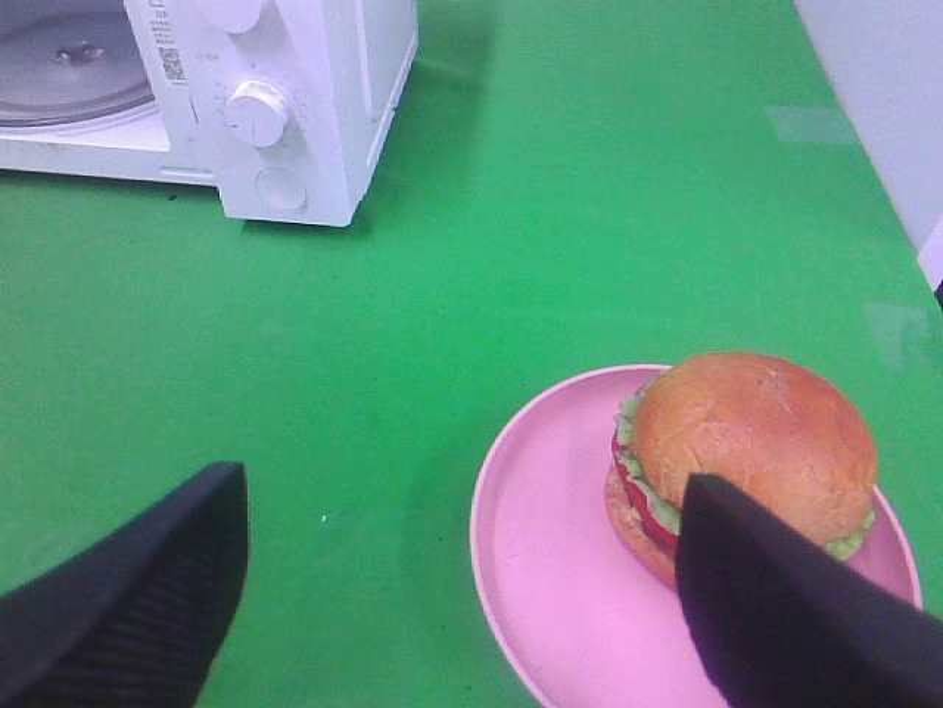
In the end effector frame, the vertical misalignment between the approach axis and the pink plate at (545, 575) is 7.2 inches down.
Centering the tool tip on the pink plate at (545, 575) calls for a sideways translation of 1.7 inches to the right.
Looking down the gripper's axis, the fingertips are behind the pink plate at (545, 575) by 8.2 inches.
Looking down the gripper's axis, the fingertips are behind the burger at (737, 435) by 7.4 inches.
